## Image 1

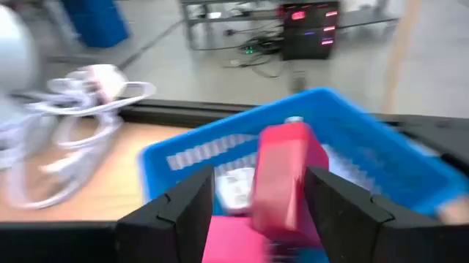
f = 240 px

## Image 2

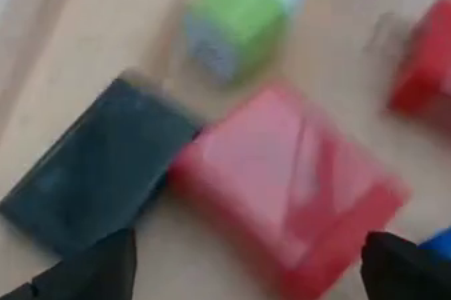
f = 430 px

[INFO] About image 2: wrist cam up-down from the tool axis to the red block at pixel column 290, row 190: 0.8 centimetres up.
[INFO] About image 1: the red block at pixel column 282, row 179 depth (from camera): 11.5 centimetres.
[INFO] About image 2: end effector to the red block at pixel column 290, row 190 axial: 1.7 centimetres.
